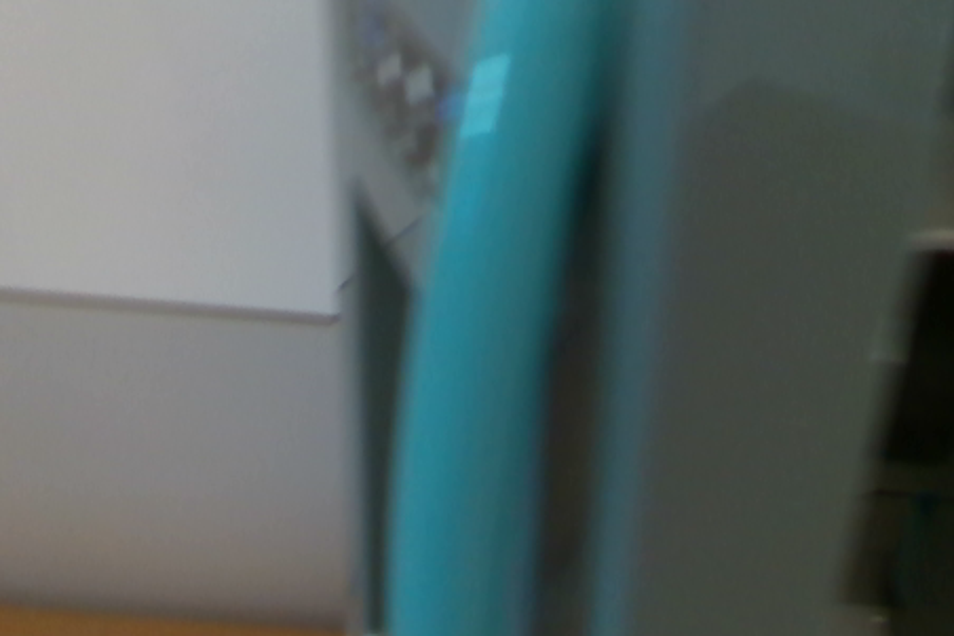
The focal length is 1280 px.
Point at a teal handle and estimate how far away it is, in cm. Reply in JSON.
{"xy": [545, 32], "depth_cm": 16.9}
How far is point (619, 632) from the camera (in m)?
0.21
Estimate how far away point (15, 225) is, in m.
0.54
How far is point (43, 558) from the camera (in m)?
0.64
